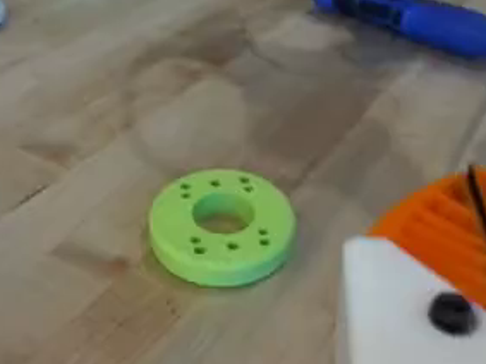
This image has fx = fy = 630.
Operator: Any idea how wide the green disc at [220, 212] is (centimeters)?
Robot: 8.6 centimeters
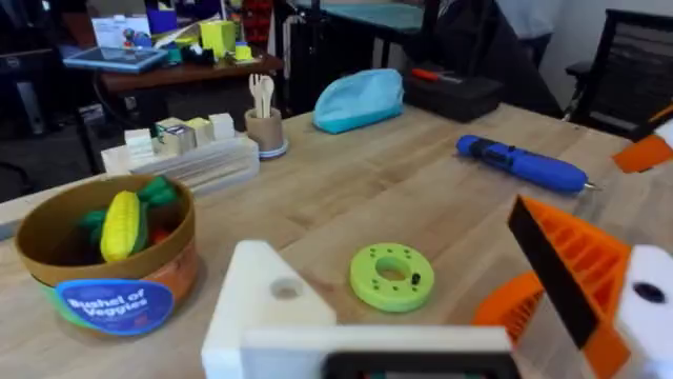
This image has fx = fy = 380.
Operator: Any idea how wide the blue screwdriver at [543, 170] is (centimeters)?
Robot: 4.3 centimeters
